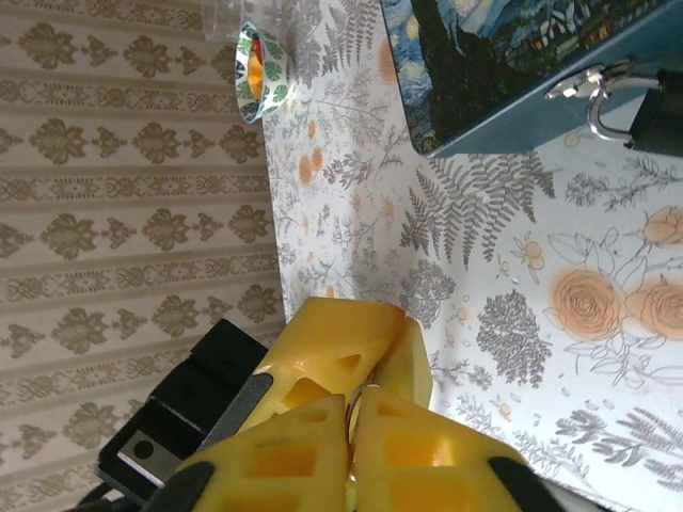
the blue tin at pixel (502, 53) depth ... 0.172 m
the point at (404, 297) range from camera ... 0.379 m
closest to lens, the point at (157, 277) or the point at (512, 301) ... the point at (512, 301)
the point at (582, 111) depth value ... 0.196 m
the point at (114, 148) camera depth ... 0.651 m
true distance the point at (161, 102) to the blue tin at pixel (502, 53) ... 0.653 m
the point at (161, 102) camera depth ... 0.685 m
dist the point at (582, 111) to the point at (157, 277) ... 0.636 m
